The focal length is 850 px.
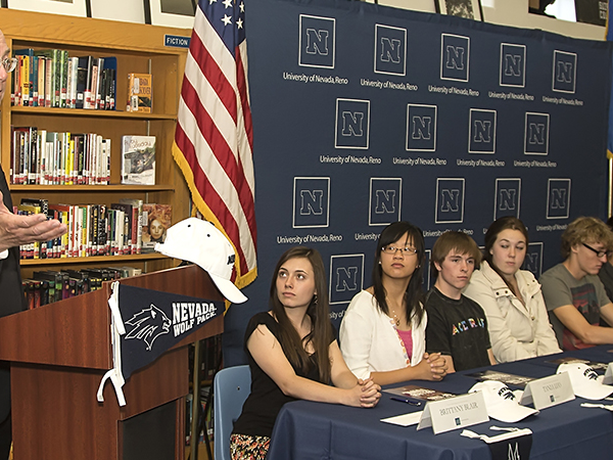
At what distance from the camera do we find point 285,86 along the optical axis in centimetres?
417

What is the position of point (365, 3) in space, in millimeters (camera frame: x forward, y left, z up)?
(4404, -307, 1182)

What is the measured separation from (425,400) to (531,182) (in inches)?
119

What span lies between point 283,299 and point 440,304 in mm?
868

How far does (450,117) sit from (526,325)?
1.46 metres

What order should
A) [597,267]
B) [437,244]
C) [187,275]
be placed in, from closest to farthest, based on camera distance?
[187,275] → [437,244] → [597,267]

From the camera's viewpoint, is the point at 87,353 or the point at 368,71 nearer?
the point at 87,353

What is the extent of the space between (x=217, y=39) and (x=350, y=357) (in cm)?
162

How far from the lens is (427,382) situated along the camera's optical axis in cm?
284

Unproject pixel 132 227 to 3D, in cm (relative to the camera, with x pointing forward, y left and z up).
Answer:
(422, 86, 1)

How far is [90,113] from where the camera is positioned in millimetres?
4034

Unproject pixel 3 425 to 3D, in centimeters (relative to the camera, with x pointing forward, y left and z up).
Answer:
(212, 74, -48)

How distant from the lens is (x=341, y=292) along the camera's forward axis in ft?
14.5

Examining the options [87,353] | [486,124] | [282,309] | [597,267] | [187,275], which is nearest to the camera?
[87,353]

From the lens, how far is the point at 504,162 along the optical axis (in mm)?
5072

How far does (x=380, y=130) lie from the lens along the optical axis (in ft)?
14.8

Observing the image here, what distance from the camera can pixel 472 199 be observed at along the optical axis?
4.92 meters

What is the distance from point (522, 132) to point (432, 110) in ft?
2.44

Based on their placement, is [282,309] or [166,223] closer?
[282,309]

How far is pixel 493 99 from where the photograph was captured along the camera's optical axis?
16.5 feet

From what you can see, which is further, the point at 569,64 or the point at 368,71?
the point at 569,64

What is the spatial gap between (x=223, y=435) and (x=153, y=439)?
948mm

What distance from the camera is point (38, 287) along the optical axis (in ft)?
13.1
